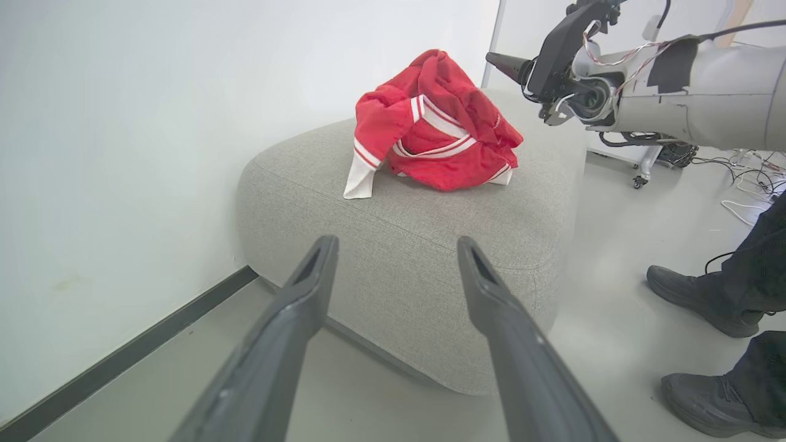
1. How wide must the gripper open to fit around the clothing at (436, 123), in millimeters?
About 199 millimeters across.
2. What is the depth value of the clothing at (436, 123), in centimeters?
39.8 centimeters or so.
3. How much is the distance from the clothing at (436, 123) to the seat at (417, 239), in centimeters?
Close to 15.7 centimeters.
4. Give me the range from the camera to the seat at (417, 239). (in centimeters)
That's 39.6 centimeters.
